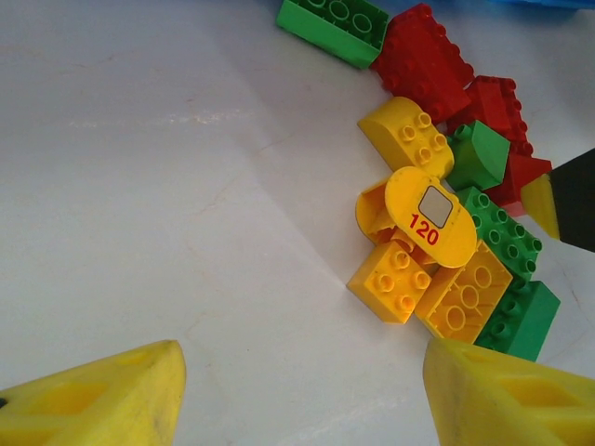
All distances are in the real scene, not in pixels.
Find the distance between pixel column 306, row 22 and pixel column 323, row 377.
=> 7.8 in
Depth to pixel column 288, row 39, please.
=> 8.8 in
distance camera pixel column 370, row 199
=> 8.3 in
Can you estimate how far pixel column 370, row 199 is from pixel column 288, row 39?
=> 4.4 in
